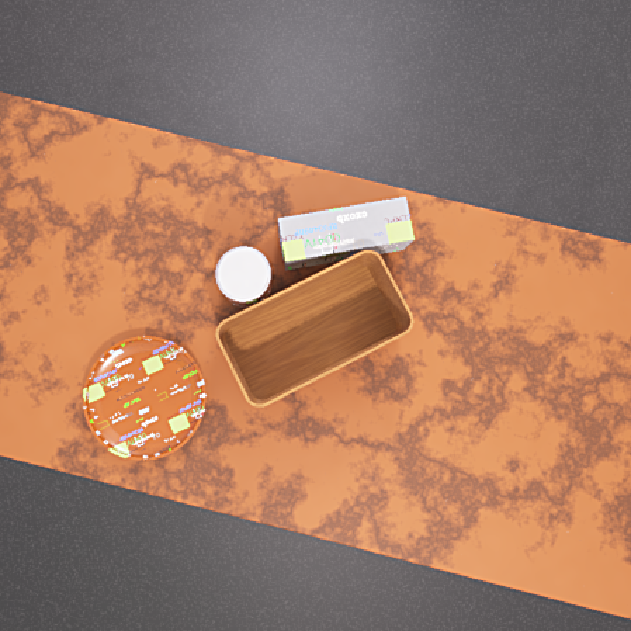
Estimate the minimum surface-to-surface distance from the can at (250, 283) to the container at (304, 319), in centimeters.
0.7 cm
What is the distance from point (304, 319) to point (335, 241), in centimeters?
13.5 cm
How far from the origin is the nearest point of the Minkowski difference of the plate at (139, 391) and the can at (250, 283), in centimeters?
9.8 cm
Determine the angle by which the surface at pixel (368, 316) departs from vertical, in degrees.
90 deg
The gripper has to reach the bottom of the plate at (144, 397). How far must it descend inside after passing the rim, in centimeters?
1.3 cm
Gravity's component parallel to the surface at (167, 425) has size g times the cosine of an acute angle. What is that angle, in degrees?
90 deg
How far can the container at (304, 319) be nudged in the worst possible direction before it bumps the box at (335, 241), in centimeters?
0.7 cm
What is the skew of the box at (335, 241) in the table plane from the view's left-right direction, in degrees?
10 deg
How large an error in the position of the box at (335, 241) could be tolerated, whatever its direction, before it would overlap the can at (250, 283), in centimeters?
2.4 cm
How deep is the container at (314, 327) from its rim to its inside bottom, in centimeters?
9.7 cm
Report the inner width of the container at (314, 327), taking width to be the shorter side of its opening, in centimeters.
11.9 cm
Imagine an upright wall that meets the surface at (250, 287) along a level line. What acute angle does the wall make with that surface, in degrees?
88 deg
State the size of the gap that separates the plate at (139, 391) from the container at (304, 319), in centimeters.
4.8 cm
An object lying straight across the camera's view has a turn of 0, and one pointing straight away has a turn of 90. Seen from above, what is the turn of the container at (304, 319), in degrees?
27 deg
